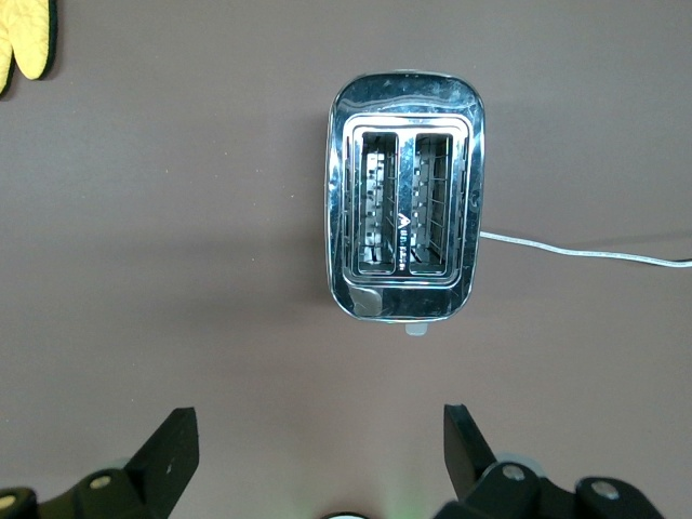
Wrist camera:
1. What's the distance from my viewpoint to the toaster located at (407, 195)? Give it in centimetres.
41.3 cm
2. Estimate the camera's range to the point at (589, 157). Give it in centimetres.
56.6 cm
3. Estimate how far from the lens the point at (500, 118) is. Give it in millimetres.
560 mm
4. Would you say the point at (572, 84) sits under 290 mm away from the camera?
no
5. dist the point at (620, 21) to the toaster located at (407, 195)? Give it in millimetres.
397 mm
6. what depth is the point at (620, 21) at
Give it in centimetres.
53.2 cm
